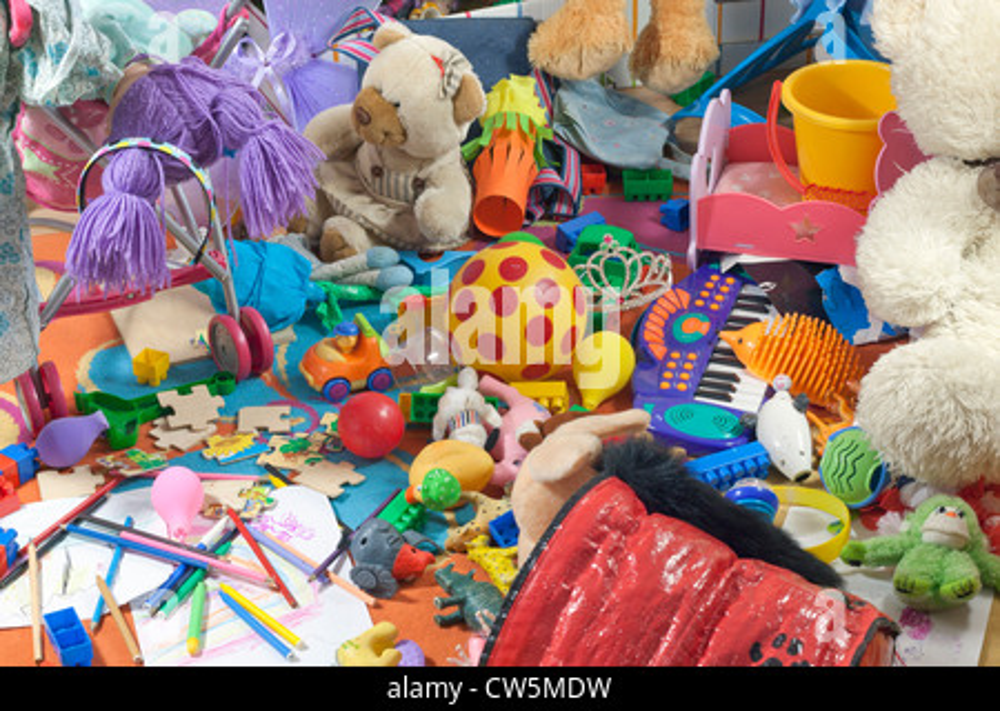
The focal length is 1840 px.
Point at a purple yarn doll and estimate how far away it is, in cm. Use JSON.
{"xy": [205, 138], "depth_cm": 183.6}
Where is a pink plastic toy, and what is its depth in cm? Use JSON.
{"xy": [758, 198], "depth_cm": 213.7}
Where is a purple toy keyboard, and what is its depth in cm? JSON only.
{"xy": [698, 363], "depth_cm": 201.4}
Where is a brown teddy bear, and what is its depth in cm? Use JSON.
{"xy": [396, 152], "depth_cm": 226.8}
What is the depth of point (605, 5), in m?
2.443
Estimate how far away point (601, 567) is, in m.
1.472
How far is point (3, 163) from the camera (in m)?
1.752
